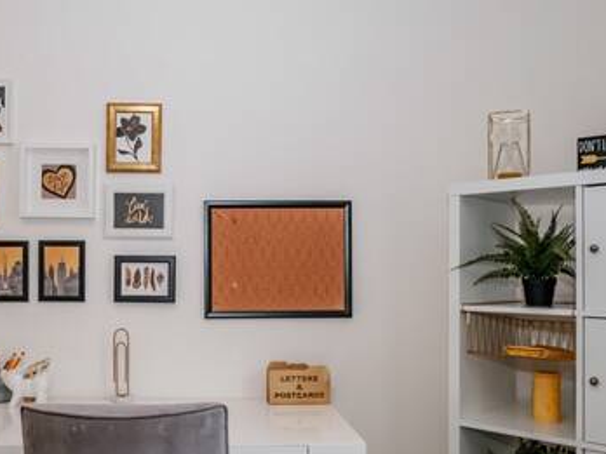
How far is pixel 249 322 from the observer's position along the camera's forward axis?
2.26m

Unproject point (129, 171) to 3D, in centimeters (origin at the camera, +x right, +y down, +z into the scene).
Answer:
(-65, -21, 221)

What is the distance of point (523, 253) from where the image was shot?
78.4 inches

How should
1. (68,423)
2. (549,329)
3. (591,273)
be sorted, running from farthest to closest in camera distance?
(549,329)
(591,273)
(68,423)

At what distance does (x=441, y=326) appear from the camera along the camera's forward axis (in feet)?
7.73

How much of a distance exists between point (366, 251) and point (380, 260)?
63 mm

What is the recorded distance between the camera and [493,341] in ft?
7.10

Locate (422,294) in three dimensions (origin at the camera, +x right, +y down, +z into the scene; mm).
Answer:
(446, 261, 2342)

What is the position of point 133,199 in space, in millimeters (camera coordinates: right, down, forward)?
(-642, -104, 2214)

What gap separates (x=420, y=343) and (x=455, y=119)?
2.84 ft

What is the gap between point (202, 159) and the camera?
7.43 feet

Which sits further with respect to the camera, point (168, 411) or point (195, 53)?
point (195, 53)

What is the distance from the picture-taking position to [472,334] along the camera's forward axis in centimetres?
210

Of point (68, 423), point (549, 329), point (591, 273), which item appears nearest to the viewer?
point (68, 423)

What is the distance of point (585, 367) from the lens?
6.10 feet

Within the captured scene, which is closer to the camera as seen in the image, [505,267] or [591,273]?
[591,273]

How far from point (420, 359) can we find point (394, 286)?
297mm

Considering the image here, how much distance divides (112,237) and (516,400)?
163 centimetres

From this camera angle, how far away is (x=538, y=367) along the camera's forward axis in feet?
7.61

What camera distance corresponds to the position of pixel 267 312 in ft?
7.38

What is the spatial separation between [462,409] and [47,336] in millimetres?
1506

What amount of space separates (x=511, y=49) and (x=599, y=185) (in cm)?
79
